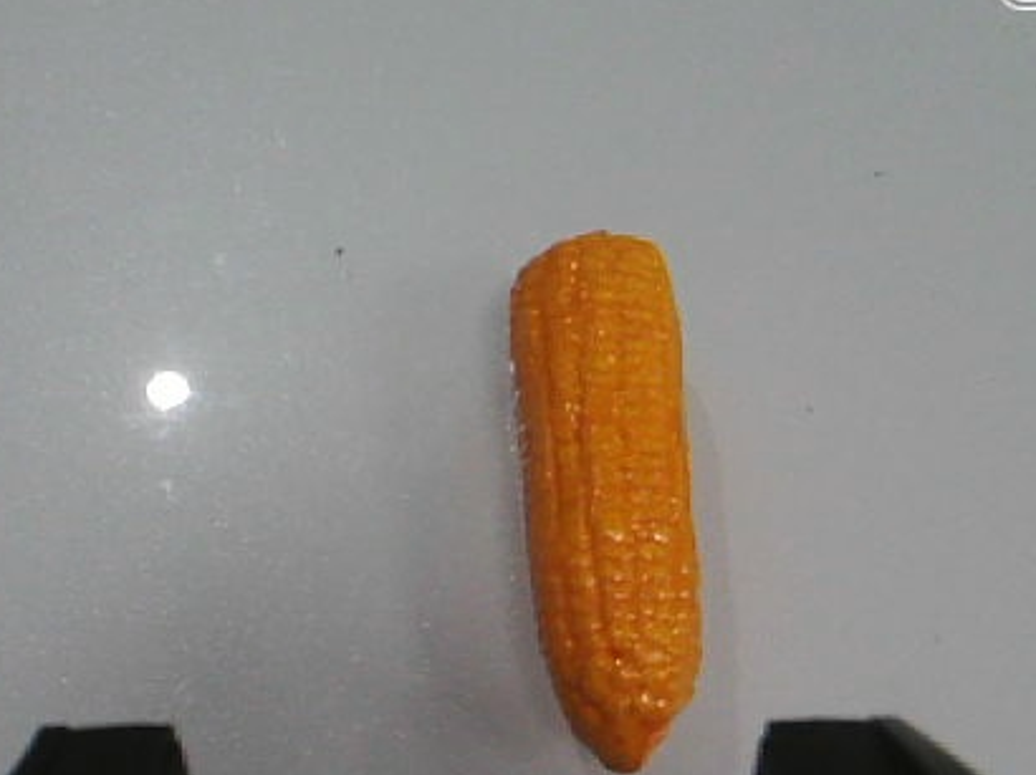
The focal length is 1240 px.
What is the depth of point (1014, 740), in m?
0.300
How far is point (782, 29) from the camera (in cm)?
40.0
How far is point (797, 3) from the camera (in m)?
0.405
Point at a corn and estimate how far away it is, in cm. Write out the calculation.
Position in the image: (592, 304)
Edges: (587, 236), (631, 770)
Apparent span = √((631 − 587)² + (770 − 236)²) = 536 px
Physical span ≈ 13.3 cm
Distance = focal length × physical span ÷ apparent span = 1240 × 13.3 ÷ 536 = 30.8 cm
